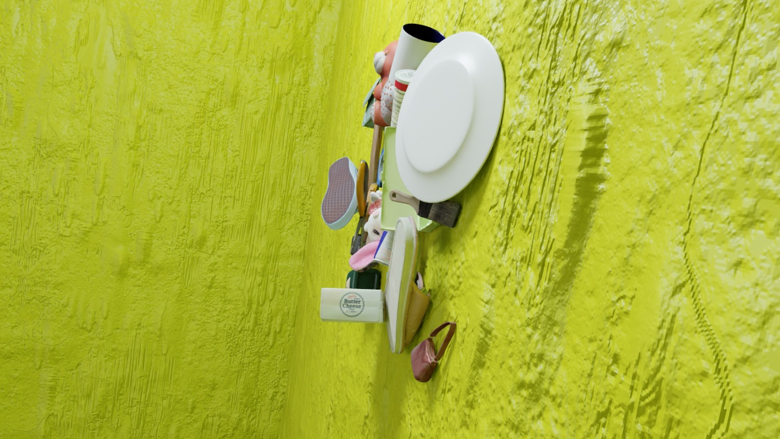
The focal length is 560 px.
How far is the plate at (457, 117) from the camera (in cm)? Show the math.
Edges: (480, 35), (419, 200)
Real size ≈ 24.8 cm
Size in pixels = √((480 - 419)² + (200 - 35)²) = 176 px
Depth = focal length × real size / size in pixels = 560 × 24.8 / 176 = 78.9 cm
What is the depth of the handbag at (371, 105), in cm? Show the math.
Edges: (376, 79), (372, 127)
Real size ≈ 11.4 cm
Size in pixels = √((376 - 372)² + (127 - 79)²) = 48 px
Depth = focal length × real size / size in pixels = 560 × 11.4 / 48 = 133.0 cm
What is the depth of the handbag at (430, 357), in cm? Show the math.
Edges: (451, 322), (419, 381)
Real size ≈ 9.6 cm
Size in pixels = √((451 - 419)² + (381 - 322)²) = 67 px
Depth = focal length × real size / size in pixels = 560 × 9.6 / 67 = 80.2 cm
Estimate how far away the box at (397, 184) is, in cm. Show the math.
Edges: (393, 127), (391, 229)
Real size ≈ 16.8 cm
Size in pixels = √((393 - 391)² + (229 - 127)²) = 102 px
Depth = focal length × real size / size in pixels = 560 × 16.8 / 102 = 92.2 cm
